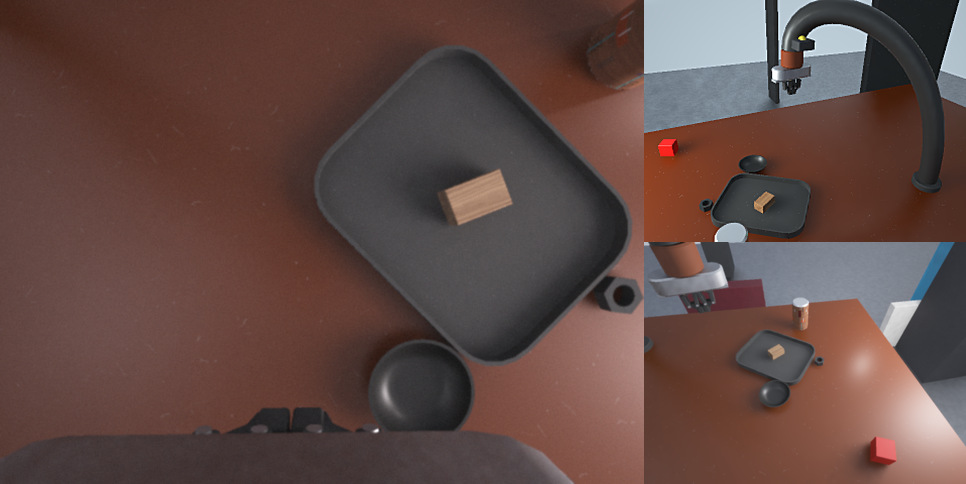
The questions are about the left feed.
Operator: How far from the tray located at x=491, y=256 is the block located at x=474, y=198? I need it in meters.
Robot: Approx. 0.064 meters.
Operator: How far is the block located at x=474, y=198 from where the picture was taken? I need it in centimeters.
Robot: Approx. 39.7 centimeters.
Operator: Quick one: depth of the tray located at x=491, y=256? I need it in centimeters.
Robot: Approx. 42.5 centimeters.
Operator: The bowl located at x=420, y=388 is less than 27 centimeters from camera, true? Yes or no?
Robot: No.
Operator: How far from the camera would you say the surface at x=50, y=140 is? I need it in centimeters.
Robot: Approx. 42.0 centimeters.
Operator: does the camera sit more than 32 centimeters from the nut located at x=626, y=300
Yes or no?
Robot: Yes.
